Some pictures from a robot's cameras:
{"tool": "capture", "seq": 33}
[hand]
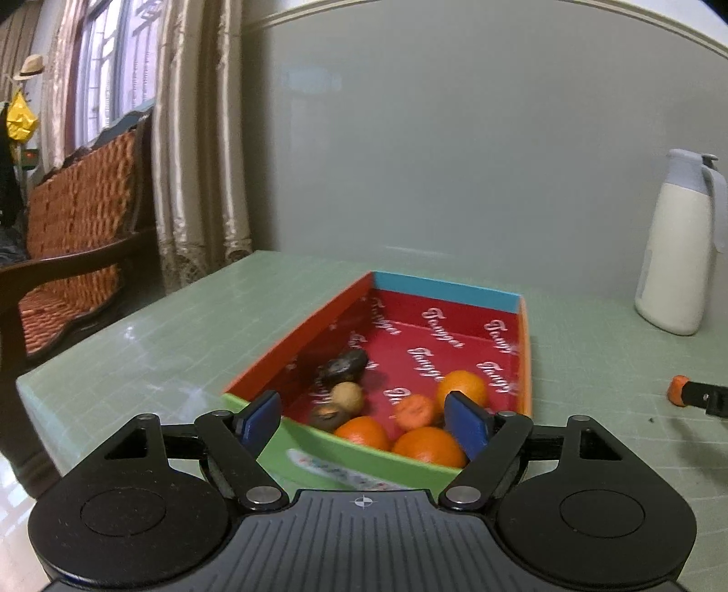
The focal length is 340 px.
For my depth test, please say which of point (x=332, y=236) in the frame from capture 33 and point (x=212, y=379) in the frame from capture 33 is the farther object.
point (x=332, y=236) in the frame from capture 33
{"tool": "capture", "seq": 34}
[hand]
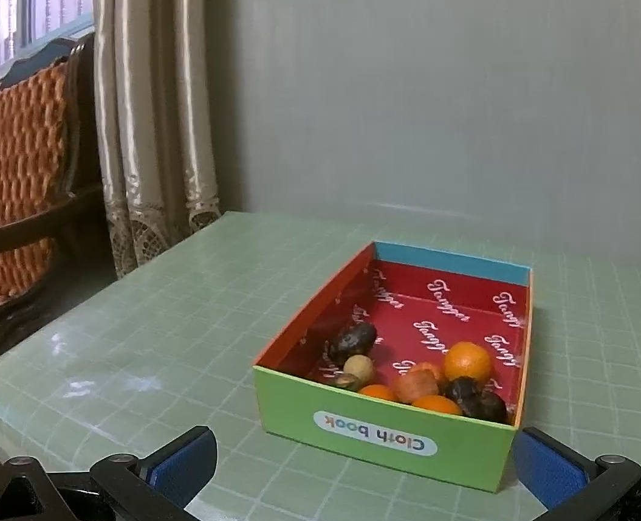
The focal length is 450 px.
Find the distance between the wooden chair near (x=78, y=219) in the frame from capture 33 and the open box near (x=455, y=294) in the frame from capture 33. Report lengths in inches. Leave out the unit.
46.4
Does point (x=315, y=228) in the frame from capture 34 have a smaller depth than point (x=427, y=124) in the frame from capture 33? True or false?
False
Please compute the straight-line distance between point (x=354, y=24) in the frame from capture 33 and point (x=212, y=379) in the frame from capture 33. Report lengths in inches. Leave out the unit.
26.0
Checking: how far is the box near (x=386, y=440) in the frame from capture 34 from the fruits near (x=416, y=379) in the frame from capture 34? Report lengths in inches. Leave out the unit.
2.2
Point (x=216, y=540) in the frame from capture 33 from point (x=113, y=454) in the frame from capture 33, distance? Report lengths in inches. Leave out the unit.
1.8
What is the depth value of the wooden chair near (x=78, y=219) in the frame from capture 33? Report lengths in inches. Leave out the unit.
31.5
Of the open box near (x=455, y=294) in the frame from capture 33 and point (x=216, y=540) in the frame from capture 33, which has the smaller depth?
point (x=216, y=540) in the frame from capture 33
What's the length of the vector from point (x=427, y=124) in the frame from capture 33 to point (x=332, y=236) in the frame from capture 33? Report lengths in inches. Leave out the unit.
11.4
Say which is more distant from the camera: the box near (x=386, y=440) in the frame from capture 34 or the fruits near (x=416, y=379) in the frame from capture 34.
fruits
